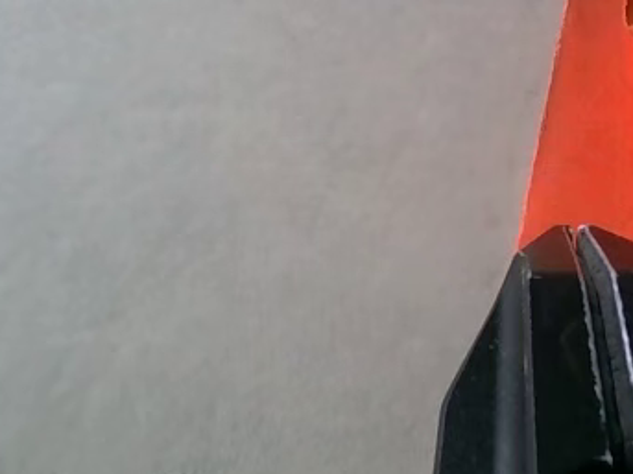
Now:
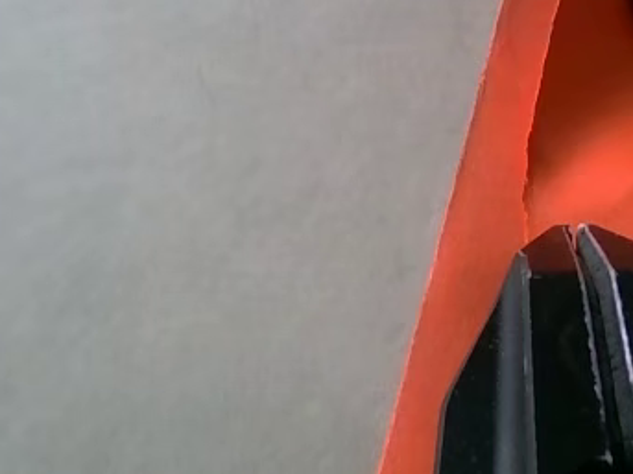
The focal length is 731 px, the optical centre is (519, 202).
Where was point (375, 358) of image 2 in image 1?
[473, 300]
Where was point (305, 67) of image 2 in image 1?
[385, 21]
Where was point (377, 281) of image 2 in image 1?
[470, 228]
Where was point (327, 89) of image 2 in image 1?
[408, 44]
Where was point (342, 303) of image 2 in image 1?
[438, 247]
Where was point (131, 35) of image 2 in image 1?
out of view
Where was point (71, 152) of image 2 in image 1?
[157, 85]
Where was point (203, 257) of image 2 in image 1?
[300, 195]
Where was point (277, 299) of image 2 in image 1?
[375, 240]
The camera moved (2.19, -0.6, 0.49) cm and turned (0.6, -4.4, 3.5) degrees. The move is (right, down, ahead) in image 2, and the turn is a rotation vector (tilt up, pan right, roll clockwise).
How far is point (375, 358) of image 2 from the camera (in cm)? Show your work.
Match in image 1: (473, 300)
Lens distortion: small
Without the rotation = (473, 300) rotated by (-0.6, 4.4, -3.5) degrees = (535, 309)
Parallax in x = 535 − 375 = 160 px
Pixels from centre = 535 − 519 = 16 px
Depth = (focal length × move right − pixels from centre × move ahead) / parallax = (731 × 2.19 − 16 × 0.49) / 160 = (1600.89 − 7.84) / 160 = 1593.05 / 160 = 10.0 cm
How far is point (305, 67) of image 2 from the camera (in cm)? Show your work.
Match in image 1: (385, 21)
Lens distortion: small
Without the rotation = (385, 21) rotated by (-0.6, 4.4, -3.5) degrees = (432, 38)
Parallax in x = 432 − 305 = 127 px
Pixels from centre = 432 − 519 = -87 px
Depth = (focal length × move right − pixels from centre × move ahead) / parallax = (731 × 2.19 − (-87) × 0.49) / 127 = (1600.89 − (-42.63)) / 127 = 1643.52 / 127 = 12.9 cm
